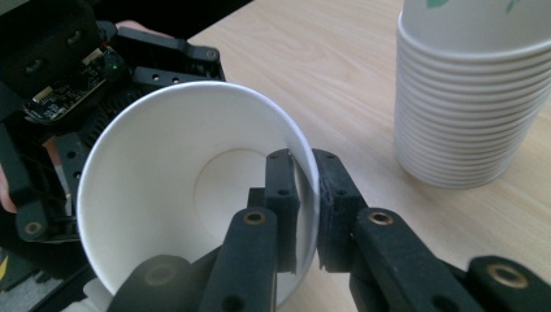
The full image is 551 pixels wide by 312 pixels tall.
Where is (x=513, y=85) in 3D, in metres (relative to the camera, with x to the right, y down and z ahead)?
(0.102, -0.030, 0.119)

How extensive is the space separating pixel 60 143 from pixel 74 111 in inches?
0.62

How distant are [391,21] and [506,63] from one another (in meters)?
0.241

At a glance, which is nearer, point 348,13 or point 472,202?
point 472,202

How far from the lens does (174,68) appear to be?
0.161m

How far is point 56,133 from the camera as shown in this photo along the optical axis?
12.8cm

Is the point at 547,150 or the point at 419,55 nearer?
the point at 419,55

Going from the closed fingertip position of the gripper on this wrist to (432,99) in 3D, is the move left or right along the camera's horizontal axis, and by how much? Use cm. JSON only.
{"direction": "right", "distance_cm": 6.9}

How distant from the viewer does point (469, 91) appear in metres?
0.124

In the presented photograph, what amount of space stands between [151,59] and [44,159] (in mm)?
72

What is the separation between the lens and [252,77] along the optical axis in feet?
1.096

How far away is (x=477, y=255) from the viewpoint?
15.7 centimetres

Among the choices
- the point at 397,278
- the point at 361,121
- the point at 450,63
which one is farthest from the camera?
the point at 361,121

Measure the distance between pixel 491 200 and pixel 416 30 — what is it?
11.8 centimetres

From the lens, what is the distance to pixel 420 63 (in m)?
0.132

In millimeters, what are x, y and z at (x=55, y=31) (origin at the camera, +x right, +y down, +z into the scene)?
(-85, -48, 108)

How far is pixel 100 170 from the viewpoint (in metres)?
0.086

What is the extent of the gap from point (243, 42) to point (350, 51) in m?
0.159

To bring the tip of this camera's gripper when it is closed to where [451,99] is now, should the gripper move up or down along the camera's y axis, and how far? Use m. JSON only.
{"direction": "up", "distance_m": 0.033}

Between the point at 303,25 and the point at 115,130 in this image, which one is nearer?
the point at 115,130

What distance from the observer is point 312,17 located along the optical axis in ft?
1.243

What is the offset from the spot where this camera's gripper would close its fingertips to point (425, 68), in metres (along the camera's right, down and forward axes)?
(0.061, -0.047, 0.019)

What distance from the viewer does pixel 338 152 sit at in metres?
0.229

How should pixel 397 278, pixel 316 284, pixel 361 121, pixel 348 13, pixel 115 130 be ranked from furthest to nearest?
pixel 348 13 → pixel 361 121 → pixel 316 284 → pixel 115 130 → pixel 397 278

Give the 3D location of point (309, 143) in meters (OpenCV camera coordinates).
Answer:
(0.030, -0.010, 0.246)

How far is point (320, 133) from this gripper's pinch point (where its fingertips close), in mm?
142

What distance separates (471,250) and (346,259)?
0.128 metres
